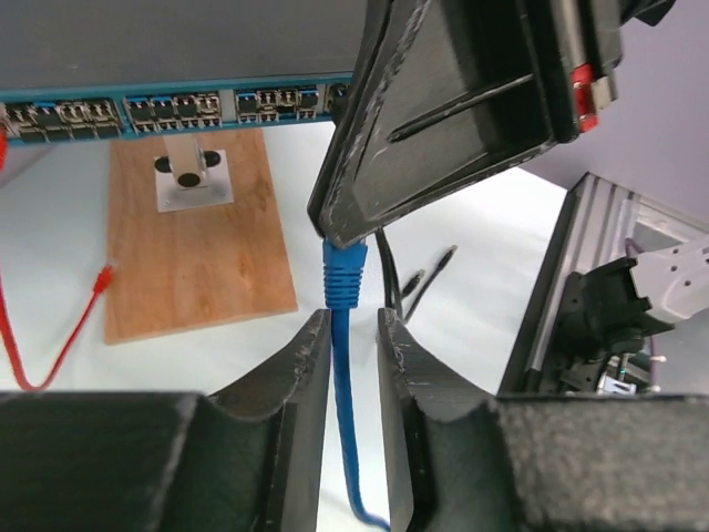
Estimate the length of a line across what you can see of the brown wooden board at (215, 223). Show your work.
Actual span: about 21.8 cm
Opposite edges: (108, 243), (278, 213)
Span in pixels = sqrt((278 - 108)^2 + (243 - 213)^2) = 173 px
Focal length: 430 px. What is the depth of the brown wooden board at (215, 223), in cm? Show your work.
Distance = focal length * actual span / span in pixels = 430 * 21.8 / 173 = 54.2 cm
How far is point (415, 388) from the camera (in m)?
0.083
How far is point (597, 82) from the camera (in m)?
0.131
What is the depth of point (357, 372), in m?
0.511
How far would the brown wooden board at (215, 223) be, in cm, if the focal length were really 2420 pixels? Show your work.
Distance = focal length * actual span / span in pixels = 2420 * 21.8 / 173 = 304.9 cm
